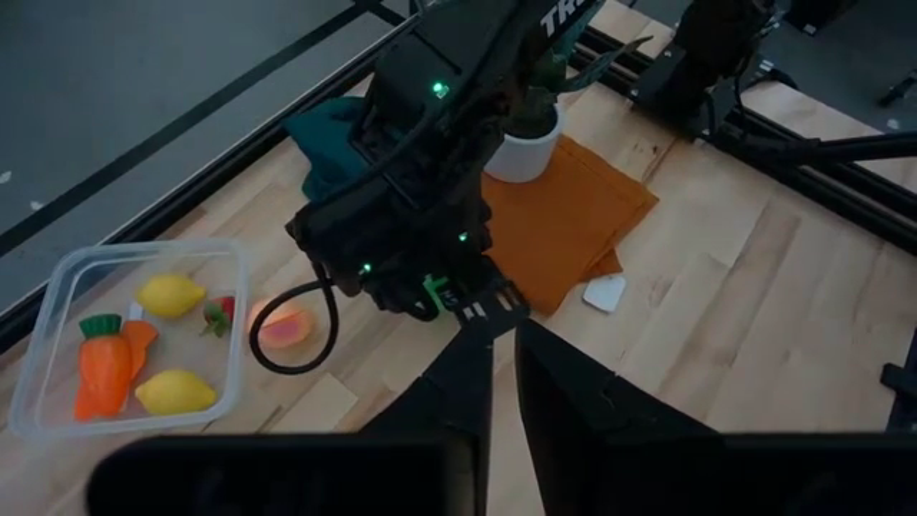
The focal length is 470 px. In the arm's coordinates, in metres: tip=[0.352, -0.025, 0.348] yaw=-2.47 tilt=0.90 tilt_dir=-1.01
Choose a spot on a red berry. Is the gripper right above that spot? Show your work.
Red berry: pixel (217, 316)
Where the gripper would land: (423, 488)
Offset right in the image ≈ -0.211 m
Offset up in the image ≈ 0.151 m
Image right, in the arm's axes = (cos(yaw), sin(yaw)) = (cos(-2.47), sin(-2.47)) = (-0.783, -0.622)
Image up, in the arm's axes = (-sin(yaw), cos(yaw)) = (0.622, -0.783)
Move = offset right * image right + offset up * image up = -0.211 * (-0.783, -0.622) + 0.151 * (0.622, -0.783) = (0.259, 0.013) m
New position = tip + move = (0.352, -0.025) + (0.259, 0.013) = (0.611, -0.012) m
Distance to move = sqrt(0.259^2 + 0.013^2) = 0.259 m
Lined up (within 0.02 m)? 0.259 >= 0.02, so no
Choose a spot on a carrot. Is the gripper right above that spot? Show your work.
Carrot: pixel (109, 369)
Where the gripper would land: (423, 488)
Offset right in the image ≈ -0.285 m
Offset up in the image ≈ 0.091 m
Image right, in the arm's axes = (cos(yaw), sin(yaw)) = (cos(-2.47), sin(-2.47)) = (-0.783, -0.622)
Image up, in the arm's axes = (-sin(yaw), cos(yaw)) = (0.622, -0.783)
Move = offset right * image right + offset up * image up = -0.285 * (-0.783, -0.622) + 0.091 * (0.622, -0.783) = (0.280, 0.106) m
New position = tip + move = (0.352, -0.025) + (0.280, 0.106) = (0.632, 0.081) m
Distance to move = sqrt(0.280^2 + 0.106^2) = 0.299 m
Lined up (within 0.02 m)? 0.299 >= 0.02, so no
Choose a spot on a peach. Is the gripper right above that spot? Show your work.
Peach: pixel (287, 328)
Where the gripper would land: (423, 488)
Offset right in the image ≈ -0.135 m
Offset up in the image ≈ 0.133 m
Image right, in the arm's axes = (cos(yaw), sin(yaw)) = (cos(-2.47), sin(-2.47)) = (-0.783, -0.622)
Image up, in the arm's axes = (-sin(yaw), cos(yaw)) = (0.622, -0.783)
Move = offset right * image right + offset up * image up = -0.135 * (-0.783, -0.622) + 0.133 * (0.622, -0.783) = (0.188, -0.020) m
New position = tip + move = (0.352, -0.025) + (0.188, -0.020) = (0.540, -0.045) m
Distance to move = sqrt(0.188^2 + (-0.020)^2) = 0.189 m
Lined up (within 0.02 m)? 0.189 >= 0.02, so no
